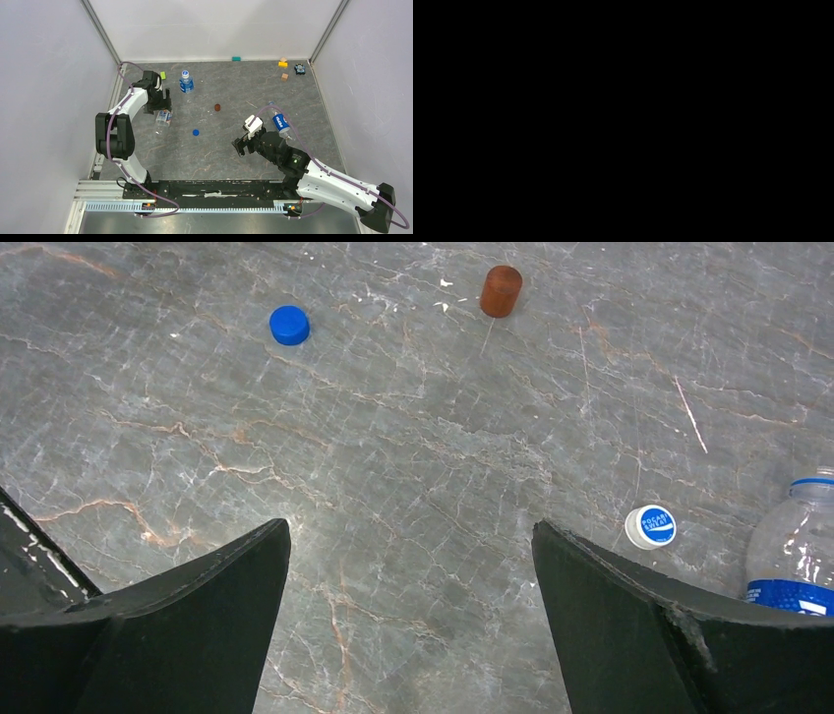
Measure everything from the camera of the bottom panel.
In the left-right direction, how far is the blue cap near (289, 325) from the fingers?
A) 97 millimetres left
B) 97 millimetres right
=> A
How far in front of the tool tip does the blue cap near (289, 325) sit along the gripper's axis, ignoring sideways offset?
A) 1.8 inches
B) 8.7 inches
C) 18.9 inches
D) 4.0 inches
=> B
